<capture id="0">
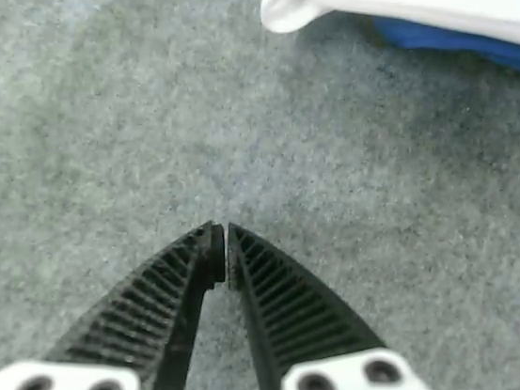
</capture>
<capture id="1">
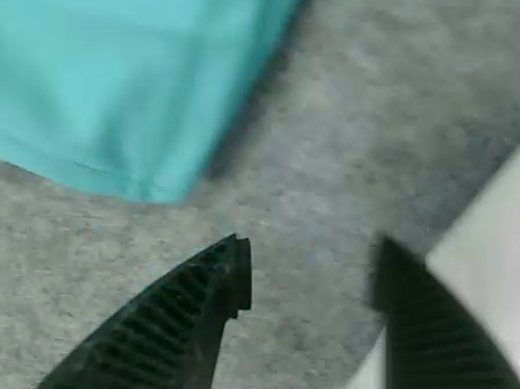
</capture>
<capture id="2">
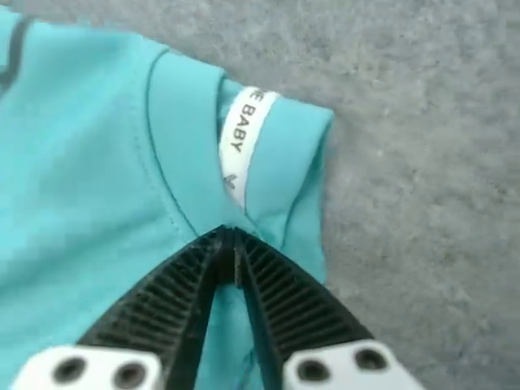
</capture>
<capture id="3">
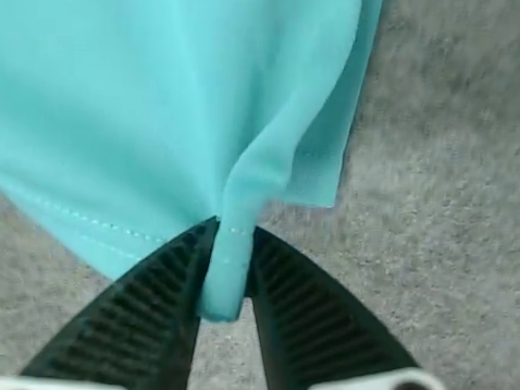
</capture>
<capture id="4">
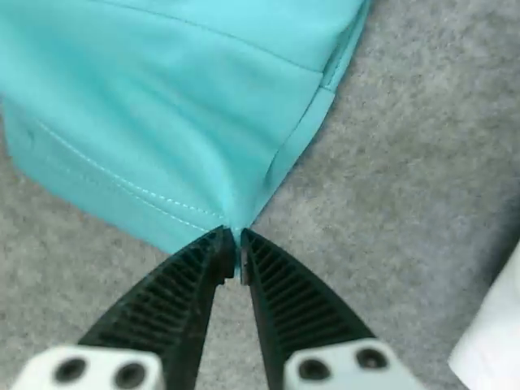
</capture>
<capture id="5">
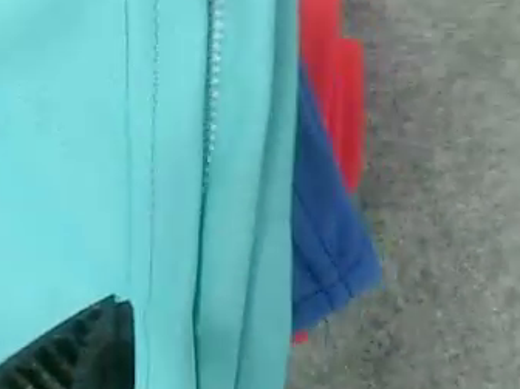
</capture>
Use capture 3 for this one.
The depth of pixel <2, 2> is 122 millimeters.
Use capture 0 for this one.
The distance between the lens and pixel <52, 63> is 131 millimeters.
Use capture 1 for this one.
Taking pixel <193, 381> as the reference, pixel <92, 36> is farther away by 50 millimeters.
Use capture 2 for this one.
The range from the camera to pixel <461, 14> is 119 millimeters.
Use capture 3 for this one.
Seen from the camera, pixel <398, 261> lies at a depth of 173 millimeters.
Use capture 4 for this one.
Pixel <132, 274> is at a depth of 188 millimeters.
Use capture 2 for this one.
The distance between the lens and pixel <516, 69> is 121 millimeters.
